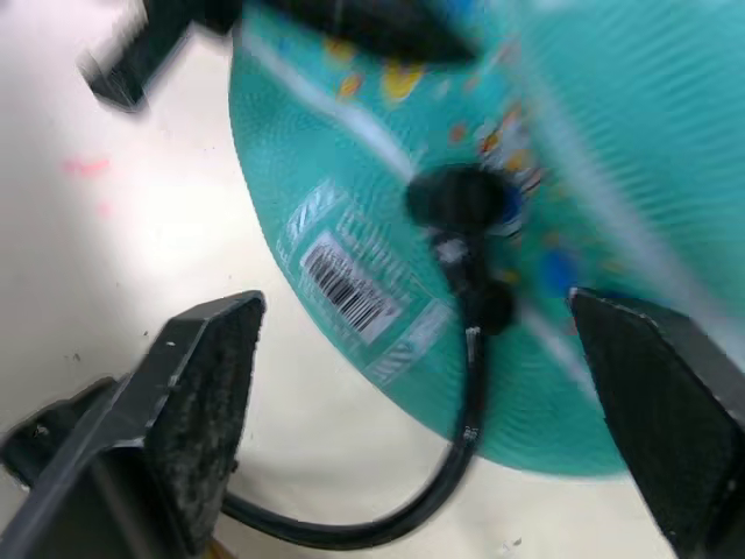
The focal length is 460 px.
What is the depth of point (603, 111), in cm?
8.7
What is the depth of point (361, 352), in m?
0.137
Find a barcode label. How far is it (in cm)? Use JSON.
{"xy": [353, 294], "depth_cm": 13.2}
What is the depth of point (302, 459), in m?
0.195
